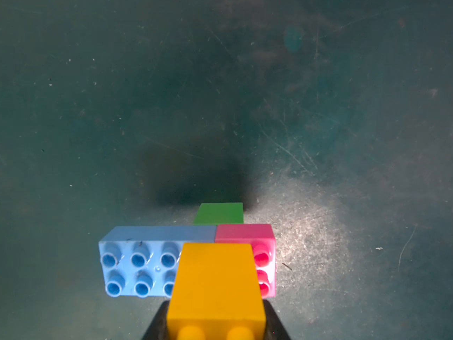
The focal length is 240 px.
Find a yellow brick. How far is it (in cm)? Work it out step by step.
Location: (216, 311)
Edge pixels: (167, 319), (265, 319)
Span in pixels = 265 - 167 = 98 px
True span: about 3.2 cm
Distance = focal length * true span / span in pixels = 240 * 3.2 / 98 = 7.8 cm
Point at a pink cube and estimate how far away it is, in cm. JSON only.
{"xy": [256, 235], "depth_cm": 12.2}
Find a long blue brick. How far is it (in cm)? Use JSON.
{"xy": [139, 251], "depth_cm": 12.4}
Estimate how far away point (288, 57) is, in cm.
15.7
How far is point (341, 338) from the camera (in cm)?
19.3
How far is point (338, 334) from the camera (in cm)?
19.3
